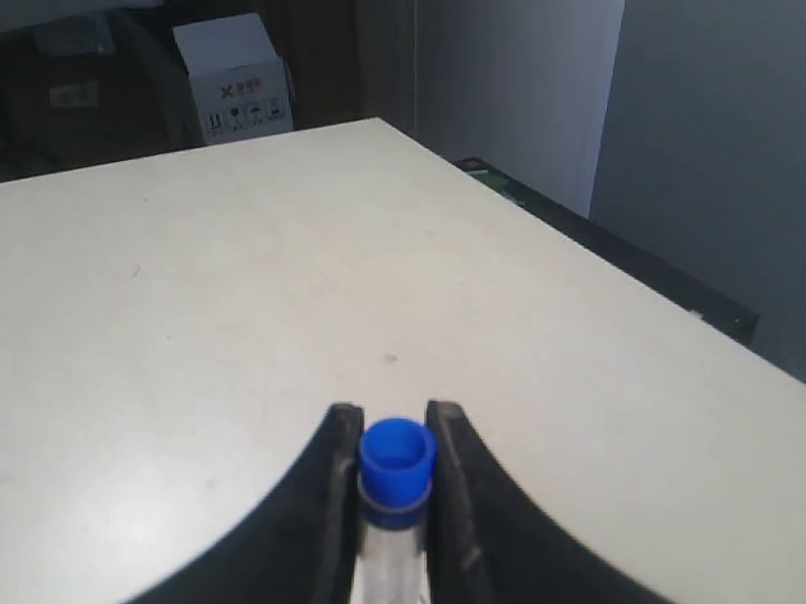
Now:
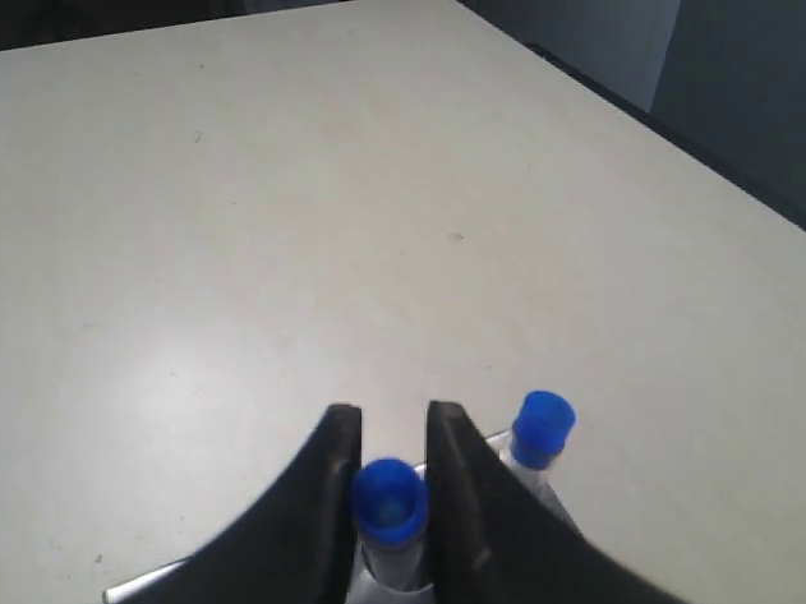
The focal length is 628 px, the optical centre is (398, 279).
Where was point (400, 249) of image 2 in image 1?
[333, 374]
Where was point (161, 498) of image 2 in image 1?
out of view
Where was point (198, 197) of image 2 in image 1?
[131, 331]
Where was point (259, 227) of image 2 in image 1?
[192, 360]
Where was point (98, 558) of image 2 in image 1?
out of view
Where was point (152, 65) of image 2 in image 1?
[97, 201]
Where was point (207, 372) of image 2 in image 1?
[125, 522]
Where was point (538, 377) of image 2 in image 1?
hidden
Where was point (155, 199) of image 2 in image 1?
[86, 337]
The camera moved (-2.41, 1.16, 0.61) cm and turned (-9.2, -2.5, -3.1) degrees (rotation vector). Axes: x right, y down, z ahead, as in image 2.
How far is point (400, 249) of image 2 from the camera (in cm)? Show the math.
Match in image 1: (333, 374)
Lens distortion: small
Without the rotation = (333, 374) rotated by (9.2, 2.5, 3.1) degrees = (359, 269)
Shift in x = 359 - 400 = -41 px
Pixels from centre = 359 - 398 = -39 px
Depth = (focal length * move right - pixels from centre * move ahead) / shift = (628 * (-2.41) - (-39) * 0.61) / (-41) = (-1513.48 - (-23.79)) / (-41) = -1489.69 / (-41) = 36.3 cm
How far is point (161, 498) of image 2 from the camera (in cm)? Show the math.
Match in image 1: out of view, so can't triangulate
Depth by eye ≈ 25.3 cm
